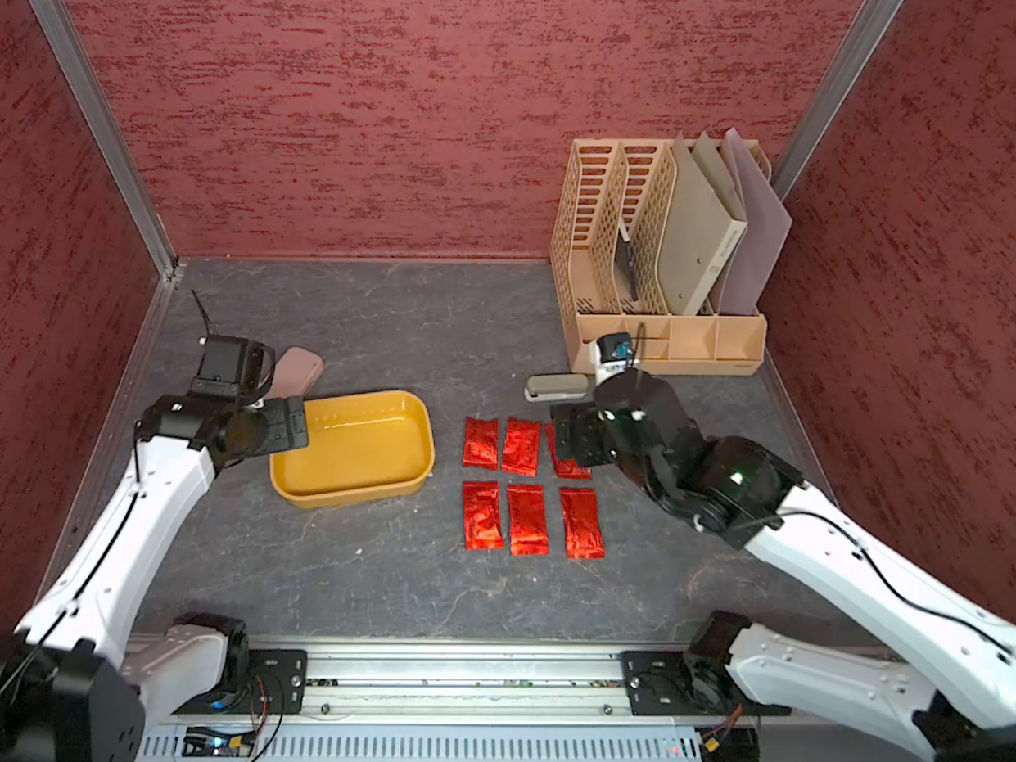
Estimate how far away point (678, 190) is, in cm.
101.5
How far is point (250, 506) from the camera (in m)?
0.908
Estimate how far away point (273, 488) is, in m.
0.856
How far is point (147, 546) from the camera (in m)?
0.465
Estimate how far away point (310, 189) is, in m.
1.133
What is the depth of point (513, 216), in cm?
119.2
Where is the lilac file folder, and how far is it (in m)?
(747, 281), 1.028 m
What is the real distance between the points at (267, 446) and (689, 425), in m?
0.476
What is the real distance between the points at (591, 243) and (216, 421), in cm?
89.9
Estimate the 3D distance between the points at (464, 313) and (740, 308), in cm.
49.6
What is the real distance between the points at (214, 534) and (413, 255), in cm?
66.4
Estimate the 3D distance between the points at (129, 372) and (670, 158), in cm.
105.9
